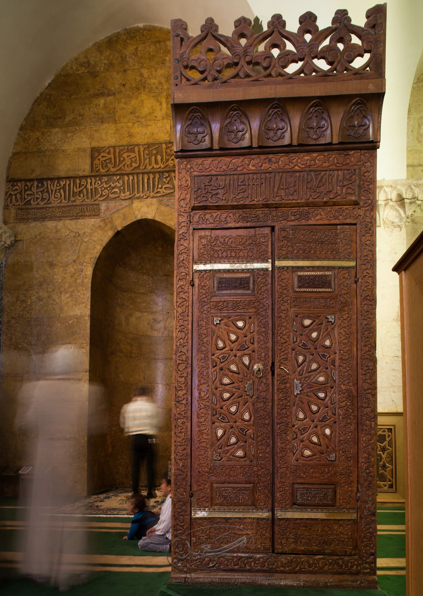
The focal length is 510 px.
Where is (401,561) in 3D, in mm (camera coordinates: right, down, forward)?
(1364, 1890, 3676)

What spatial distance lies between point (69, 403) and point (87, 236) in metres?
2.21

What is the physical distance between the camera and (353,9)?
503 centimetres

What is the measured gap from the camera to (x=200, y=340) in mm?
3430

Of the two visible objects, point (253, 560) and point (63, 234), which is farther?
point (63, 234)

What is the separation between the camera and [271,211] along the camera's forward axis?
11.5ft

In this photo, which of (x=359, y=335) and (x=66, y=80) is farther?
(x=66, y=80)

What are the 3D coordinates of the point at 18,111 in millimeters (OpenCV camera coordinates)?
(-2647, -2561, 7047)

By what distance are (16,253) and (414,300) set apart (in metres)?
6.31

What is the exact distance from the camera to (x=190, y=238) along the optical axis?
11.5ft

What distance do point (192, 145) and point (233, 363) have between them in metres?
1.51

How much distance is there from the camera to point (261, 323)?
3.42m

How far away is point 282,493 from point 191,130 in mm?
2491

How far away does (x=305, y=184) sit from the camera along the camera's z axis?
345cm

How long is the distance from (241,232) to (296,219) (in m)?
0.38

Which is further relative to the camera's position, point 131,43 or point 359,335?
point 131,43

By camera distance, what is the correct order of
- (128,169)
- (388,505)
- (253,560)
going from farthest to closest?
(128,169)
(388,505)
(253,560)

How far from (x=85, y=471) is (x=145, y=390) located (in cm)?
147

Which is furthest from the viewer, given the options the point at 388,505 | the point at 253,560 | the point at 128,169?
the point at 128,169

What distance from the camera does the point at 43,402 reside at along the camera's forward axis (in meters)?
3.14

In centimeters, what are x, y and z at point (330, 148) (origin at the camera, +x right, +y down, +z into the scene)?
(80, -101, 345)

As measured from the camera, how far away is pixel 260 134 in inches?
137

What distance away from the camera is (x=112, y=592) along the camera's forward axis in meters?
3.08
